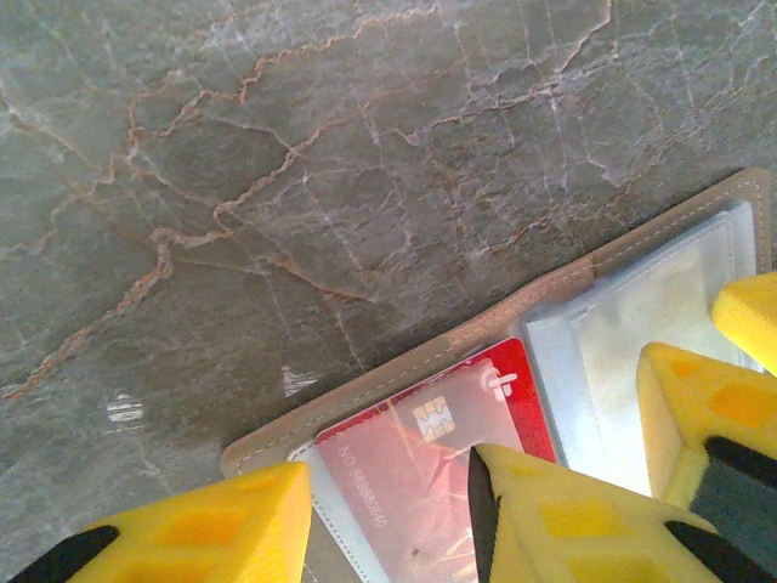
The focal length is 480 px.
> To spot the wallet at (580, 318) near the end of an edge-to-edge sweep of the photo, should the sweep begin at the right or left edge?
Left
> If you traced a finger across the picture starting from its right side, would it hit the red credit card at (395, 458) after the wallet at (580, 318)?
Yes
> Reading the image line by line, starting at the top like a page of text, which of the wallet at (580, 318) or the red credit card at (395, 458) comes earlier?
The wallet
